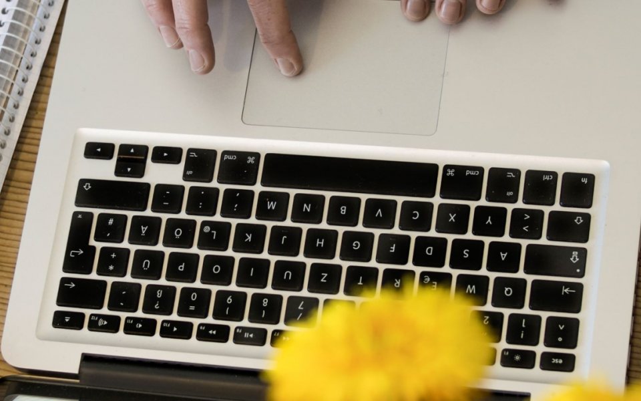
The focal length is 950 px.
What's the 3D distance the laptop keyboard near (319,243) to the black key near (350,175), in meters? 0.04 m.
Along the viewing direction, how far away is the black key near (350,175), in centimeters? 50 cm.
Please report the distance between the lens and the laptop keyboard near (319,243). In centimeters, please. 49 cm.
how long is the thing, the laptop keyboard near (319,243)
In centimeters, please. 28 cm.
